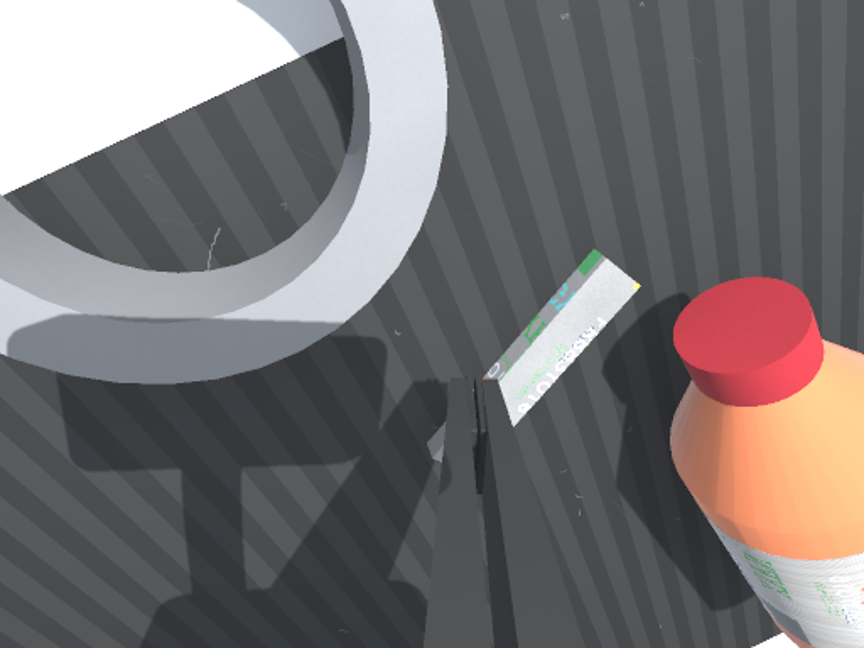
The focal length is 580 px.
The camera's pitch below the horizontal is 58 deg.
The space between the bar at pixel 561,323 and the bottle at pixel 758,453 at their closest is 1.2 centimeters.
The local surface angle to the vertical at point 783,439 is 50 deg.
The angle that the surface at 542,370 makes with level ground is 0 deg.
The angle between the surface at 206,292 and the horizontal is 90 deg.
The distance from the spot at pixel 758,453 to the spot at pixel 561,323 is 5.7 centimeters.
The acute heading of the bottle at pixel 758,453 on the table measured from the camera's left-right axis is 55 deg.
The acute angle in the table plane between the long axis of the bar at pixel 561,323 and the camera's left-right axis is 52 deg.
